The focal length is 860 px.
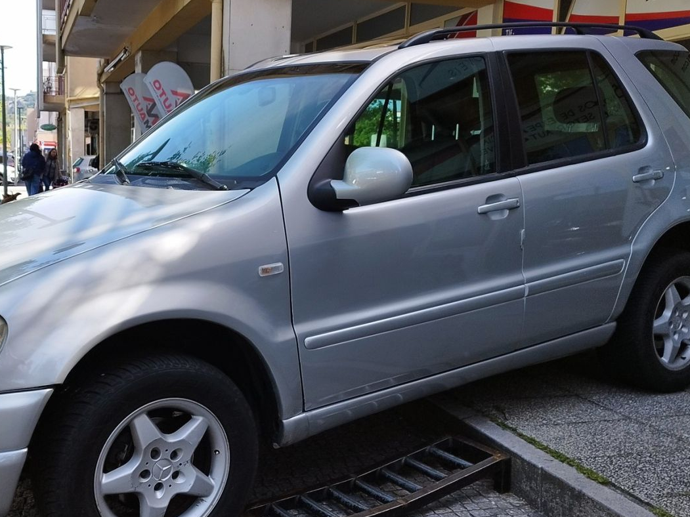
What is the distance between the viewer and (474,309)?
374 cm

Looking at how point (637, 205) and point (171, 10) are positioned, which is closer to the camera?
point (637, 205)

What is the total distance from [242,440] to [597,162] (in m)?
2.25

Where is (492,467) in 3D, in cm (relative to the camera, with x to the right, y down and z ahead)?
(64, 92, 379)

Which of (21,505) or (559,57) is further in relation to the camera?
(559,57)

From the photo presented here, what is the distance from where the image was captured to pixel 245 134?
3693 mm

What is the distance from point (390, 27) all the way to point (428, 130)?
9928 mm

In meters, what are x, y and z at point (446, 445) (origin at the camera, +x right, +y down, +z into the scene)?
(0.48, 0.89, 4.09)

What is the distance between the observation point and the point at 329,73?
3767 mm

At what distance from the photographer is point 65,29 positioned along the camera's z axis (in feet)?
60.1

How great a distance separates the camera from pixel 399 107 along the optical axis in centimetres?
365

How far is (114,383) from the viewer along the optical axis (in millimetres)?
2787

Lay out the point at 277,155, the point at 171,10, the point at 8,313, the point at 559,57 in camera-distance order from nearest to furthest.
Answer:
the point at 8,313 → the point at 277,155 → the point at 559,57 → the point at 171,10

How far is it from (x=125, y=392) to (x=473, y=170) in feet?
6.05

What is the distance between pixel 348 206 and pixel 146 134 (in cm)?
157

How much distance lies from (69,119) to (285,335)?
4588 cm

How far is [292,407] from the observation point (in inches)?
127

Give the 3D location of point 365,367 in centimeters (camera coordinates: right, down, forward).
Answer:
(8, 44, 342)

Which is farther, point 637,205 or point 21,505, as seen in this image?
point 637,205

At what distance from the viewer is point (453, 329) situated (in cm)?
368

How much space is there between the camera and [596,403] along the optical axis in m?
4.55

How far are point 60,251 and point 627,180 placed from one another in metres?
2.79

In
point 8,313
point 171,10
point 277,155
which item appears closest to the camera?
point 8,313
